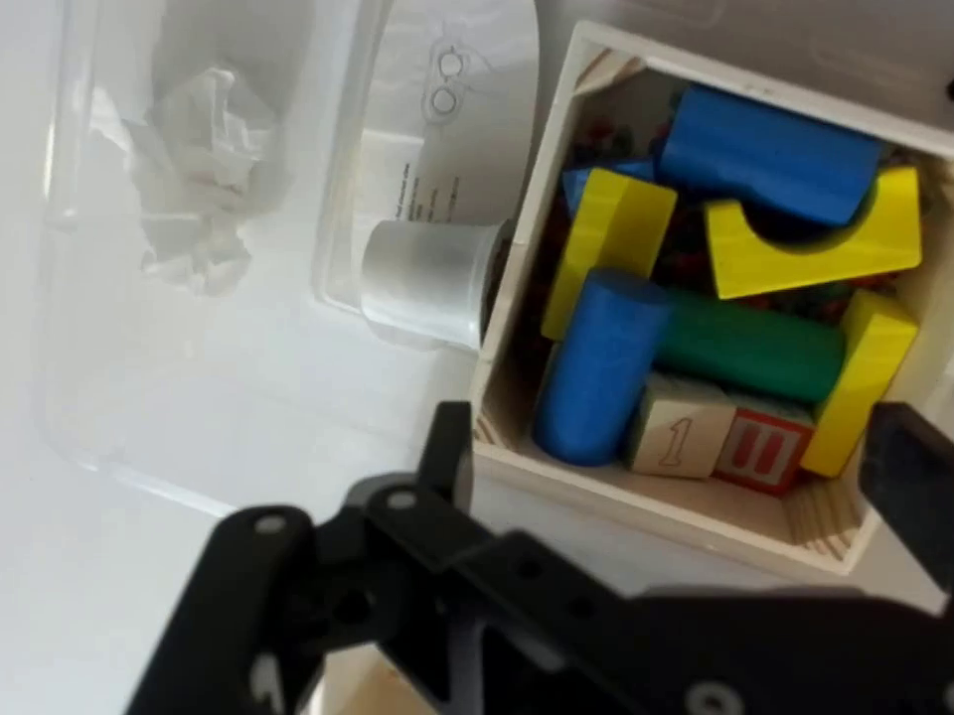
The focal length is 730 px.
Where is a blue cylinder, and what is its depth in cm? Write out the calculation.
Pixel: (602, 370)
Endpoints: (565, 461), (635, 277)
Apparent size = √((635 − 565)² + (461 − 277)²) = 197 px
Physical size ≈ 6.3 cm
Depth = focal length × physical size / apparent size = 730 × 6.3 / 197 = 23.3 cm
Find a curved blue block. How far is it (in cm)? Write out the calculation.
Pixel: (770, 153)
Endpoints: (670, 130), (869, 190)
Apparent size = √((869 − 670)² + (190 − 130)²) = 208 px
Physical size ≈ 6.1 cm
Depth = focal length × physical size / apparent size = 730 × 6.1 / 208 = 21.4 cm
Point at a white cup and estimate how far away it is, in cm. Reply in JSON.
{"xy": [428, 281], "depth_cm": 24.3}
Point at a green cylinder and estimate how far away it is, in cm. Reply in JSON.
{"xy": [750, 349], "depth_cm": 24.2}
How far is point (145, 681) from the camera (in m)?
0.080
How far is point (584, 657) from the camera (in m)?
0.076
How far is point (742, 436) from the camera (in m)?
0.248
